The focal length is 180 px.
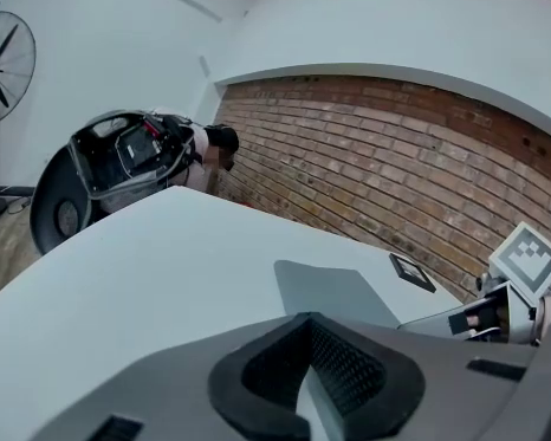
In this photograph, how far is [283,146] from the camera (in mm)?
1027

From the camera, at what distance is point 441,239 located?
472 mm

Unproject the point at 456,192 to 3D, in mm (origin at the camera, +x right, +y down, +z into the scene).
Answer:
(631, -103, 434)

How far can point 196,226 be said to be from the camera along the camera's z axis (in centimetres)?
29.3

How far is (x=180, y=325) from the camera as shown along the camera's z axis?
0.438 feet

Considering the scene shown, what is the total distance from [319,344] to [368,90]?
0.981 m

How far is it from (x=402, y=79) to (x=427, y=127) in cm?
23.4

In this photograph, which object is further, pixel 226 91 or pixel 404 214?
pixel 226 91

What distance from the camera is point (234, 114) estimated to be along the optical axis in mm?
1452

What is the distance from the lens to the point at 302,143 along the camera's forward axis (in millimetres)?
929

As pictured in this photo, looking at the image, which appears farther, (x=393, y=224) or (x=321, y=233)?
(x=393, y=224)

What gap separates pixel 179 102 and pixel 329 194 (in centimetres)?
175.3

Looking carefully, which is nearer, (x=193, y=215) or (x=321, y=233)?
(x=193, y=215)

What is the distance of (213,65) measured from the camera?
1475 mm

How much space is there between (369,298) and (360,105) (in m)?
0.839

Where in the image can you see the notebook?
(332, 289)

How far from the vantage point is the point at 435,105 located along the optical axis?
46.1 centimetres

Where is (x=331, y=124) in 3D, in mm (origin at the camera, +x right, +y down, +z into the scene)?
(269, -485, 801)
